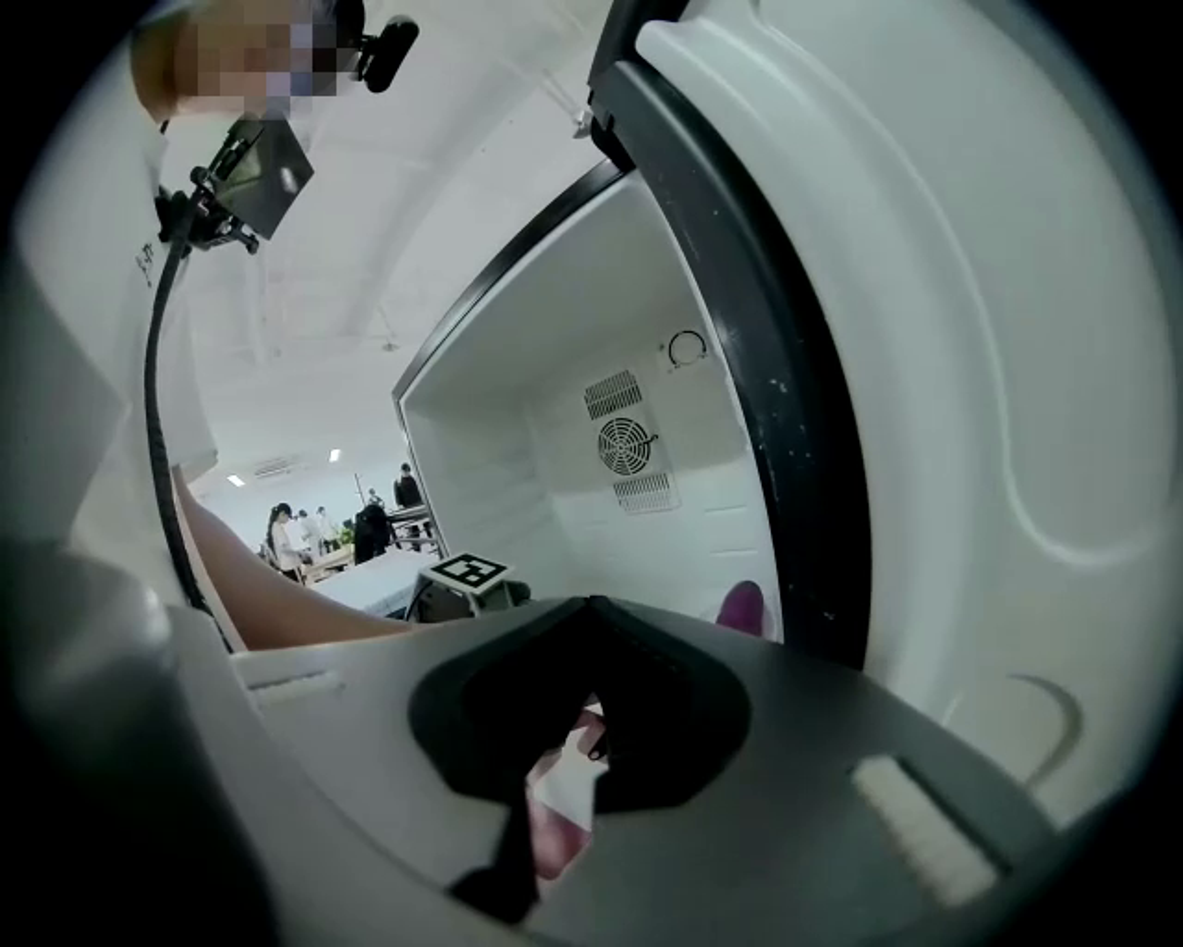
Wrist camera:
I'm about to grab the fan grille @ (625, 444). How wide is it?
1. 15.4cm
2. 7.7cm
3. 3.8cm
2
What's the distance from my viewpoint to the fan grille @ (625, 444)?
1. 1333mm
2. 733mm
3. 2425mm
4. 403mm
4
